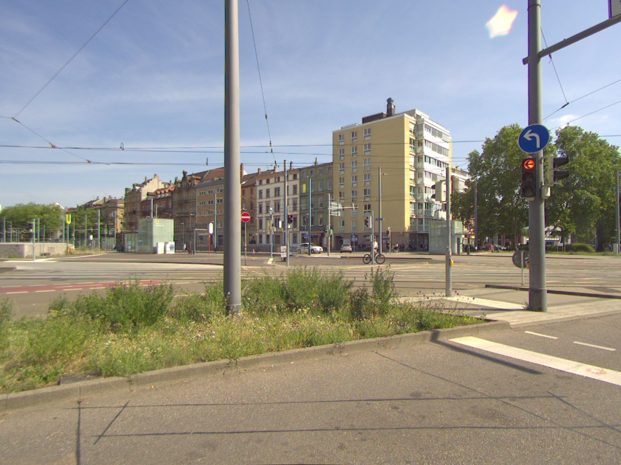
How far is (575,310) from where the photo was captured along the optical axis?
7.88 m

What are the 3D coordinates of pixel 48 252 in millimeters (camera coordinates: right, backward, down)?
(-26899, -38825, 1928)

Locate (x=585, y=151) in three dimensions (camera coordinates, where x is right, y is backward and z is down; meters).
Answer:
(45.27, -63.83, -12.88)

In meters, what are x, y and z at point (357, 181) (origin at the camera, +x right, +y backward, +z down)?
(8.81, -71.80, -9.24)

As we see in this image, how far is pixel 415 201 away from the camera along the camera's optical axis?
6903 cm

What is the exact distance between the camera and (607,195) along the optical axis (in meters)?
57.3

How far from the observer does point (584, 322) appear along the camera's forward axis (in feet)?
22.7

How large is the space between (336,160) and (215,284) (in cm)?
6947

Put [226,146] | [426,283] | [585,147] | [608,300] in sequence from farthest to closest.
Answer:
[585,147], [426,283], [608,300], [226,146]

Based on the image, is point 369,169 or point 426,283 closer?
point 426,283

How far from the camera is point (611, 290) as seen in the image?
10436 millimetres

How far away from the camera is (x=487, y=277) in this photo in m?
14.8

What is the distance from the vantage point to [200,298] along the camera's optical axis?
765 cm

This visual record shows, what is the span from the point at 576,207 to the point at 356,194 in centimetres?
3479

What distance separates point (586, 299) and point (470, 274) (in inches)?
271

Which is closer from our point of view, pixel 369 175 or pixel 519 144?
pixel 519 144

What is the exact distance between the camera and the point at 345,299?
8322mm

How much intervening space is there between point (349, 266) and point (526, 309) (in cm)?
1340

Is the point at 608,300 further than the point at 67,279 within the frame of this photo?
No

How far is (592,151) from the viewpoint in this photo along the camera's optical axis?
6248 cm

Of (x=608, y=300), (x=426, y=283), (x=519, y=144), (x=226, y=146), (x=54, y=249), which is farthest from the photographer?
(x=54, y=249)

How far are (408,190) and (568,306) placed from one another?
60910mm

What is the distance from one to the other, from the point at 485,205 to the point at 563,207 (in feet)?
39.9
